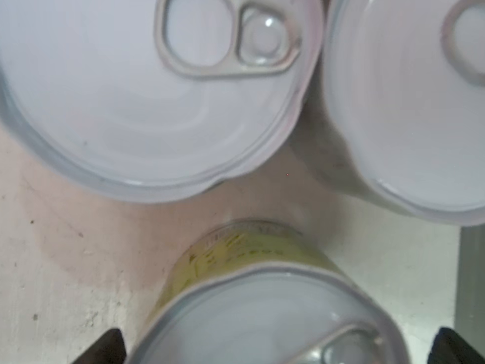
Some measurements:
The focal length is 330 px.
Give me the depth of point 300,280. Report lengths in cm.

8.0 cm

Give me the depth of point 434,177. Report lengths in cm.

8.1 cm

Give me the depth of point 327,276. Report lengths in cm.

8.0 cm

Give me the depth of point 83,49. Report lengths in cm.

7.4 cm

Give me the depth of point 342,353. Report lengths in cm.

8.1 cm

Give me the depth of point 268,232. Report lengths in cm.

11.6 cm

